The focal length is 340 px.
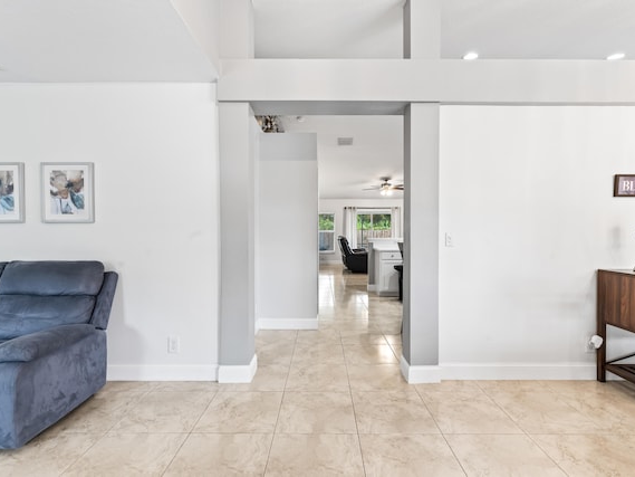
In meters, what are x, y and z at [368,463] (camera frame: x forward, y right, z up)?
(1.81, 0.27, -1.18)

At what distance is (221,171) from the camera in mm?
2803

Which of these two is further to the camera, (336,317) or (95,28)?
(336,317)

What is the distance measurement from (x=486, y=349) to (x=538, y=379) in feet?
1.59

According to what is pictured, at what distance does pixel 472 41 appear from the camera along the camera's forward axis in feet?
10.9

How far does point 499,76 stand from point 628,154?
125 cm

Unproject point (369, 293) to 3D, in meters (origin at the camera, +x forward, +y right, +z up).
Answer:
(6.75, 1.03, -1.07)

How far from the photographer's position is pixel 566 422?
2174mm

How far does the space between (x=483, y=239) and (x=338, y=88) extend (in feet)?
5.64

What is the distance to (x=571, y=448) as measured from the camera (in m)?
1.92

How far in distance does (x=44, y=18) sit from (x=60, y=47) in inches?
13.9

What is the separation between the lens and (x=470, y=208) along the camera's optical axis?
283 centimetres

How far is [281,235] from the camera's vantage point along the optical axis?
4.42m

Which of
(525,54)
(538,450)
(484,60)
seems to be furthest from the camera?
(525,54)

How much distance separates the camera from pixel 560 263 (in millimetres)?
2820

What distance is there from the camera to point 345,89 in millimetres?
2767

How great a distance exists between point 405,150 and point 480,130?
627 mm

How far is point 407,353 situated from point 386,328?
4.90 feet

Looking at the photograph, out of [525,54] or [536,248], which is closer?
[536,248]

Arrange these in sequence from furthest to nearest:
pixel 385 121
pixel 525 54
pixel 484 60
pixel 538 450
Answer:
pixel 385 121
pixel 525 54
pixel 484 60
pixel 538 450

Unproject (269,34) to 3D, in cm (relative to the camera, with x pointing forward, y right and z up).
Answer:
(323, -45, 191)

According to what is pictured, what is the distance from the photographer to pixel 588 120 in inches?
109

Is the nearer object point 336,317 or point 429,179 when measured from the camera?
point 429,179
